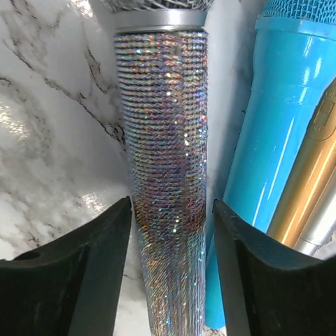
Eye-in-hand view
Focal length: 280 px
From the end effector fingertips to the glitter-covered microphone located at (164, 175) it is 28 mm.
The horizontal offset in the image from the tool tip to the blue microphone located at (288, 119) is 59 mm to the right.
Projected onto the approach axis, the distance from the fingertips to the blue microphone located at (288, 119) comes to 27 mm.
